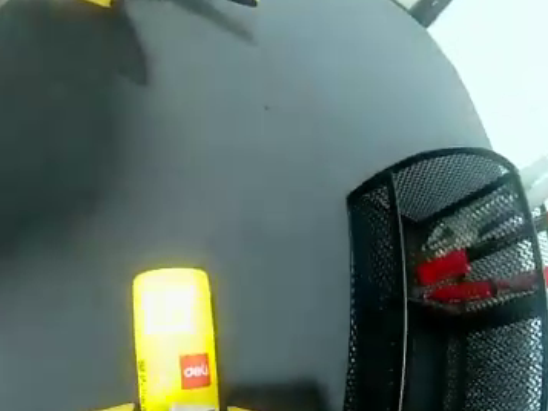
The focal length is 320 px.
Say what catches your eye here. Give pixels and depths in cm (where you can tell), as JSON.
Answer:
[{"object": "glue stick", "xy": [184, 399], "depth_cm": 8.9}, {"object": "black holder", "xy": [452, 338]}]

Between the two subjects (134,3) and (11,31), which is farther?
(134,3)

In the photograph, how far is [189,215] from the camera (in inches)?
5.84

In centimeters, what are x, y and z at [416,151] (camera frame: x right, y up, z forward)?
(14.2, 5.7, 29.7)

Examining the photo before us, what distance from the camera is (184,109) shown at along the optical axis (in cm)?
17.6

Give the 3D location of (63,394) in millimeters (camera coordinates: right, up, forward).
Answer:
(-76, -71, 88)

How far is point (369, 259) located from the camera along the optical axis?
17.4 cm

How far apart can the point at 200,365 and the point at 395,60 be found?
0.442 metres

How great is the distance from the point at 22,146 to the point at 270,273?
138mm

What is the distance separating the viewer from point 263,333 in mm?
141

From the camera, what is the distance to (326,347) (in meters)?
0.154

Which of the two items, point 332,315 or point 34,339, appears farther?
point 332,315

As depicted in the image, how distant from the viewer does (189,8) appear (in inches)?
9.18

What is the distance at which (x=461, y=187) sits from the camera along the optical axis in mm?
186

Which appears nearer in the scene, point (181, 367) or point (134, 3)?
point (181, 367)

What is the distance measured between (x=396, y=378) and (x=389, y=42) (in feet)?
1.517

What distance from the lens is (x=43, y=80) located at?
0.142 metres
